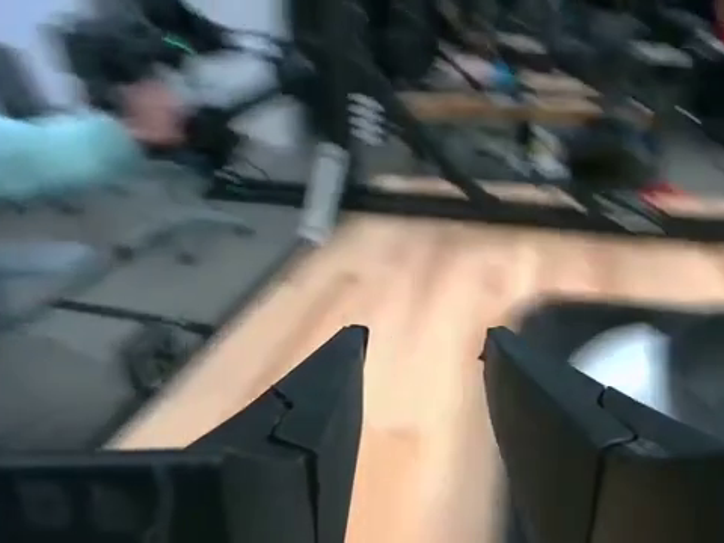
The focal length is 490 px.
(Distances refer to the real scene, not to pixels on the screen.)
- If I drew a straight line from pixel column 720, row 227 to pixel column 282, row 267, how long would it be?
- about 23 in
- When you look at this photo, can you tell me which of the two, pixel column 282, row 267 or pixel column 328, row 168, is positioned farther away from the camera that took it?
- pixel column 328, row 168
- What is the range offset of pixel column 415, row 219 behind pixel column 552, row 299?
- about 9 in
